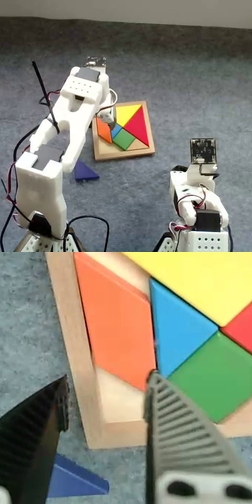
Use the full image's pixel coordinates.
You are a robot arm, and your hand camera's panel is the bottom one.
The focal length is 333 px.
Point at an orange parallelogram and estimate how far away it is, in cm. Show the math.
Pixel: (117, 327)
Endpoints: (86, 323), (150, 312)
Span in pixels = sqrt((150 - 86)^2 + (323 - 312)^2) = 65 px
Actual span: about 2.6 cm
Distance from the camera = focal length * actual span / span in pixels = 333 * 2.6 / 65 = 13.3 cm
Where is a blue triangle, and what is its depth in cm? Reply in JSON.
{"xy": [180, 327], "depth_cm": 13.2}
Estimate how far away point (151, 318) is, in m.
0.132
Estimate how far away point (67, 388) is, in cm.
12.7
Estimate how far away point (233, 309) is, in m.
0.128
